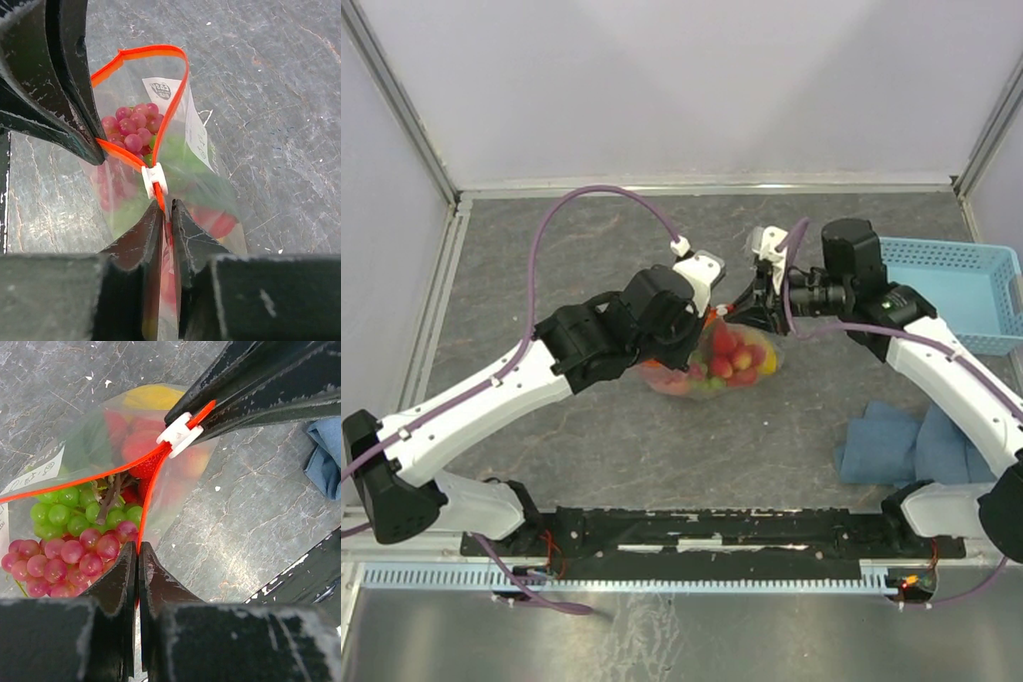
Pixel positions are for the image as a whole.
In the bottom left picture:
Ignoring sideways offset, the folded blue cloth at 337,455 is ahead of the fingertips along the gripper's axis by 18.5 cm.
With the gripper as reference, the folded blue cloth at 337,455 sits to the right.
